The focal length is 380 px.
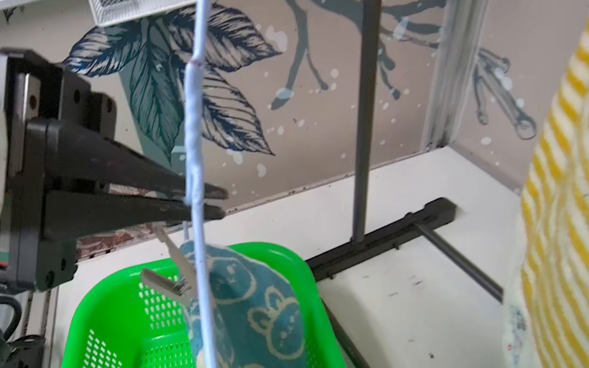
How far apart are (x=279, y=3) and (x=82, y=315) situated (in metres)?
0.485

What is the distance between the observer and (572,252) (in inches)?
9.99

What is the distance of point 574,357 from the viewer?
9.87 inches

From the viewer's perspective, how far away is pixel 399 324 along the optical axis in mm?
472

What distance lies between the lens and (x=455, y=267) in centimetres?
53.9

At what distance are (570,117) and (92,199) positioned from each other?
0.365m

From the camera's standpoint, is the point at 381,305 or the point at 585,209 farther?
the point at 381,305

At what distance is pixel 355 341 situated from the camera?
1.492 ft

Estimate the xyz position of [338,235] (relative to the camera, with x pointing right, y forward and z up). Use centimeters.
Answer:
(6.2, 59.7, -7.6)

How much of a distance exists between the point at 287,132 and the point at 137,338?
1.377 feet

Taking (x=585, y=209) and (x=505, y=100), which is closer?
(x=585, y=209)

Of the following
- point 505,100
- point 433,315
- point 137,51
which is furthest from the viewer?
point 505,100

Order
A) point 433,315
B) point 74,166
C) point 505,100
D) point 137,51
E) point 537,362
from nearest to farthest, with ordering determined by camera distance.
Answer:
point 74,166, point 537,362, point 433,315, point 137,51, point 505,100

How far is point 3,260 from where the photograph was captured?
5.52 inches

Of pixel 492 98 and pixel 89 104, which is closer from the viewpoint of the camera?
pixel 89 104

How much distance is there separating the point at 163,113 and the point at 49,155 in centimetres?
47.3

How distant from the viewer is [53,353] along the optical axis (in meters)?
0.435

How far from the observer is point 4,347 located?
12.56 inches

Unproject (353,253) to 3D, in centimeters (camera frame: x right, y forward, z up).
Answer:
(7.7, 54.2, -9.1)

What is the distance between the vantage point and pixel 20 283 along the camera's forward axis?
0.141 metres

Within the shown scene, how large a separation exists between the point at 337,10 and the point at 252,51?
0.452ft

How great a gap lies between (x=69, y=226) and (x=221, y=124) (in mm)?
512

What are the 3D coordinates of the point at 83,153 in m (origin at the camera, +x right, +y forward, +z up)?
(-0.089, 0.149, 0.013)
